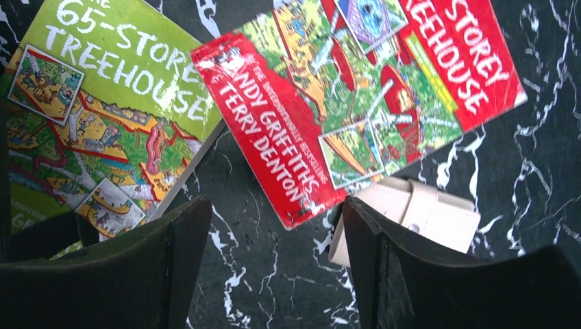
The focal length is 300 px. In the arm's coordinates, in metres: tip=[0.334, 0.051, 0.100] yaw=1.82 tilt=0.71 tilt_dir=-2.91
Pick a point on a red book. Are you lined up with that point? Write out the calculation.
Red book: at (356, 103)
Spot straight below the gripper: (277, 182)
Gap right in the image ~ 0.053 m
Gap up in the image ~ 0.051 m
Image right, in the arm's axes = (cos(yaw), sin(yaw)) = (cos(1.82), sin(1.82)) = (-0.247, 0.969)
Image up, in the arm's axes = (-sin(yaw), cos(yaw)) = (-0.969, -0.247)
Move = gap right * image right + gap up * image up = 0.053 * (-0.247, 0.969) + 0.051 * (-0.969, -0.247) = (-0.063, 0.039) m
Target = tip + move = (0.334, 0.051) + (-0.063, 0.039) = (0.271, 0.090) m
Length of the move = sqrt((-0.063)**2 + 0.039**2) = 0.074 m
Lined up (within 0.02 m)? 0.074 >= 0.02, so no
